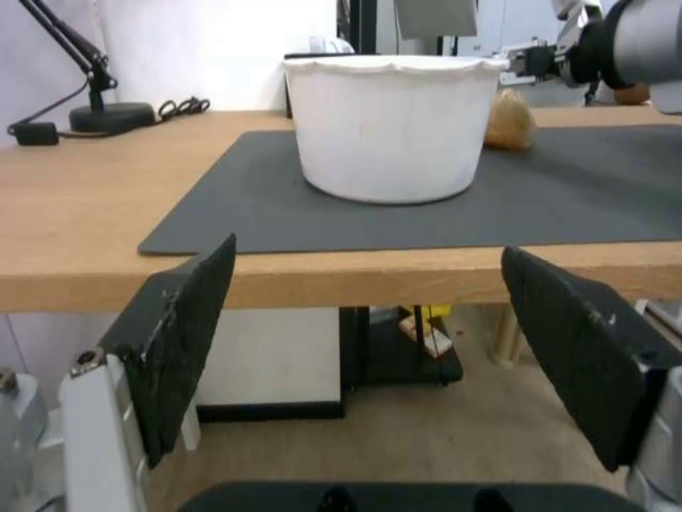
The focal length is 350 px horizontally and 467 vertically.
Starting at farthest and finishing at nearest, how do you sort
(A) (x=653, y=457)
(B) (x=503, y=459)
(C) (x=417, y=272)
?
(B) (x=503, y=459), (C) (x=417, y=272), (A) (x=653, y=457)

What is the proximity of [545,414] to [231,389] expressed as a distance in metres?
1.08

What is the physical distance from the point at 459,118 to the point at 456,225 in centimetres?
7.4

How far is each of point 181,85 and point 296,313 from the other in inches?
21.99

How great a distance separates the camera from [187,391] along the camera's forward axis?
0.320 feet

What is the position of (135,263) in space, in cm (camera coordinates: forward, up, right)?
(27.5, -0.4, -16.5)

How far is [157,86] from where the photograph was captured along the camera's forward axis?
0.84 meters

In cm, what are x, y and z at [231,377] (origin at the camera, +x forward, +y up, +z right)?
(113.1, -29.9, -35.8)

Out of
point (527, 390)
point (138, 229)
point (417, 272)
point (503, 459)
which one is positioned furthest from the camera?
point (527, 390)

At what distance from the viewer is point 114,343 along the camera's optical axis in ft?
0.26

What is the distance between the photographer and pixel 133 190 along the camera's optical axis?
400 millimetres

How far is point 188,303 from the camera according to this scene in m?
0.10

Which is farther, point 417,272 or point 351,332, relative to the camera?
point 351,332

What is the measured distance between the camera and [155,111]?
33.54 inches

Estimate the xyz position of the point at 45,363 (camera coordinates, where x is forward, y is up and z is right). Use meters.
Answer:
(1.029, -0.242, -0.893)

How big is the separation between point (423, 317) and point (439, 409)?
0.28m

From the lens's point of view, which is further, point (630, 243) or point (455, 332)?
point (455, 332)

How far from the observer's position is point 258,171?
439 millimetres

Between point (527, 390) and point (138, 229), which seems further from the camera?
point (527, 390)

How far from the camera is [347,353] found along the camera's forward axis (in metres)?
1.28

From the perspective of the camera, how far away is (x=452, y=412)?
1192 millimetres

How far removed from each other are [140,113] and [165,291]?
0.71m

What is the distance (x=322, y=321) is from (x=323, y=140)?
779 mm
